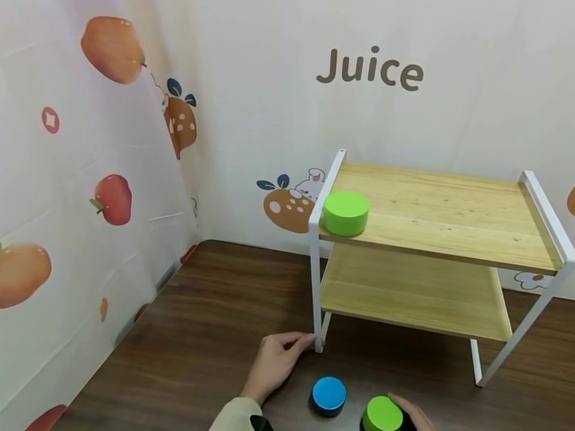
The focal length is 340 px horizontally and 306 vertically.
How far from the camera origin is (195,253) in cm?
86.3

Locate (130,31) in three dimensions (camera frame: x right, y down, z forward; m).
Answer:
(-0.214, -0.282, 0.491)

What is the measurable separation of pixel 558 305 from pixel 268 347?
62.1cm

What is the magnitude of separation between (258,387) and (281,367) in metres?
0.046

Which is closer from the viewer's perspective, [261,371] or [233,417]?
[233,417]

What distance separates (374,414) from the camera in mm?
487

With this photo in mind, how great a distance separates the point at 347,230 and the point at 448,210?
0.502 feet

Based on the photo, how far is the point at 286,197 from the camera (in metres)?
0.699

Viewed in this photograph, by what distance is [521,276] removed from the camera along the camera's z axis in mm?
677

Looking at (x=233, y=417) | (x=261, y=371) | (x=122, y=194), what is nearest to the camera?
(x=233, y=417)

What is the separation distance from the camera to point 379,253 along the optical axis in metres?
0.613

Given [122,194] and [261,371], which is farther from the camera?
[122,194]

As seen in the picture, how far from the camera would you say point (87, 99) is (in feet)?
1.681

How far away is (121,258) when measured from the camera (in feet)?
2.164

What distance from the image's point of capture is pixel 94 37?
1.615 feet

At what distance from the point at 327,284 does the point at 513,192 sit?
12.93 inches

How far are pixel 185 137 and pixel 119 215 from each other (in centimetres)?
21.6

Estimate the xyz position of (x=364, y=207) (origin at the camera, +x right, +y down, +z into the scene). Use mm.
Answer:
(92, -11, 394)

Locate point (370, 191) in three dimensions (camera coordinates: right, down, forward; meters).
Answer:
(0.119, -0.038, 0.473)

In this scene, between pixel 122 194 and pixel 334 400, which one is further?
pixel 122 194

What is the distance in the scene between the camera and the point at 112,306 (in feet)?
2.151

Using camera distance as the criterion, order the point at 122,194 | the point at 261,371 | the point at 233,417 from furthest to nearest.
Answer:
the point at 122,194 > the point at 261,371 > the point at 233,417

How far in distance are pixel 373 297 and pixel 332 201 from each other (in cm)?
22.0
